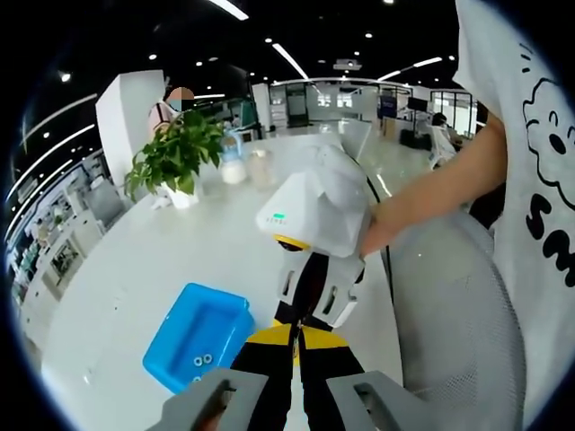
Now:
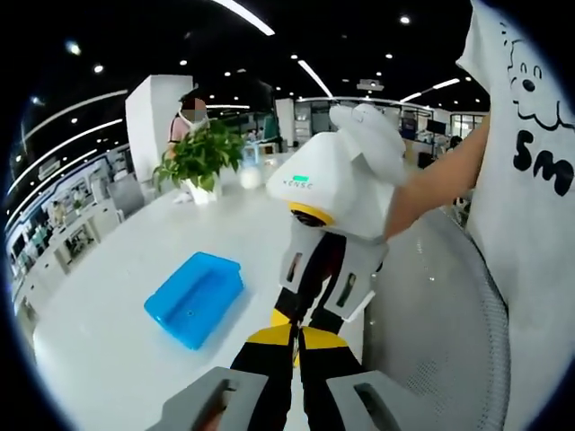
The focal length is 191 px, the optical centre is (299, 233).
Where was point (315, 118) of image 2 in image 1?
[291, 100]
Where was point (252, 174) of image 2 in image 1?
[234, 168]
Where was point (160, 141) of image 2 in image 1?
[133, 141]
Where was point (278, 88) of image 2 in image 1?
[251, 73]
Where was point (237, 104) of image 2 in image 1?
[211, 94]
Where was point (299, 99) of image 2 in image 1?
[274, 83]
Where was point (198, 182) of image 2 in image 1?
[175, 185]
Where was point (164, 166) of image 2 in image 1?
[136, 171]
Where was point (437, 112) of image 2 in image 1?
[417, 89]
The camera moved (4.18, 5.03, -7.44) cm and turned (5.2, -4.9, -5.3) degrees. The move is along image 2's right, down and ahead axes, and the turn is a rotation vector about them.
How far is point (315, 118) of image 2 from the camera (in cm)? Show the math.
Match in image 1: (291, 100)
Lens distortion: too large to triangulate
Depth: about 529.9 cm
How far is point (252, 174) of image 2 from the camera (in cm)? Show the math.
Match in image 1: (234, 168)
Lens distortion: too large to triangulate
Depth: about 79.1 cm
